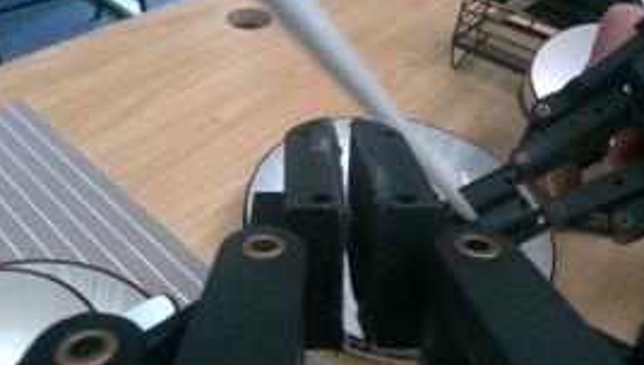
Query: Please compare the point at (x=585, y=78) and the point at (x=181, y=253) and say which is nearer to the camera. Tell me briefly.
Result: The point at (x=585, y=78).
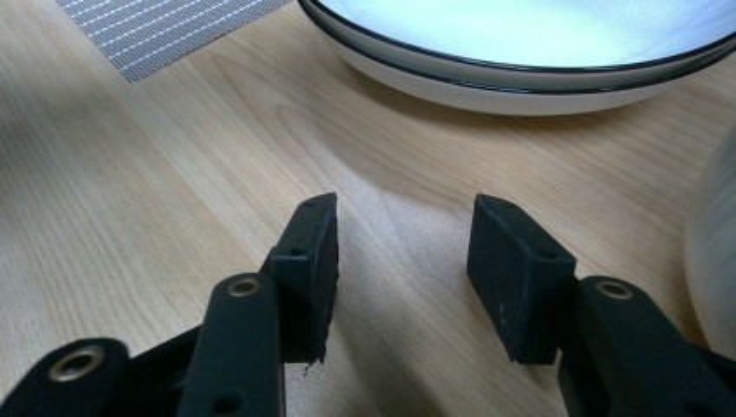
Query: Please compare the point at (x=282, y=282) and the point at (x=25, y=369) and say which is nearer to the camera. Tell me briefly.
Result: The point at (x=282, y=282).
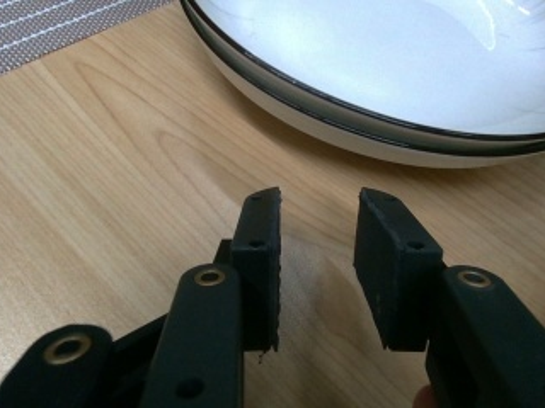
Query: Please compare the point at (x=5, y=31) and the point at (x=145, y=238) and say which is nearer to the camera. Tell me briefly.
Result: The point at (x=145, y=238).
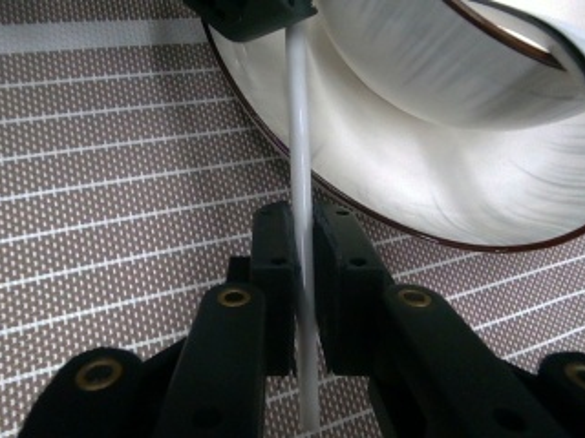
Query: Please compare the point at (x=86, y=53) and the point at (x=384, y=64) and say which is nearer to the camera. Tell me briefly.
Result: The point at (x=384, y=64).
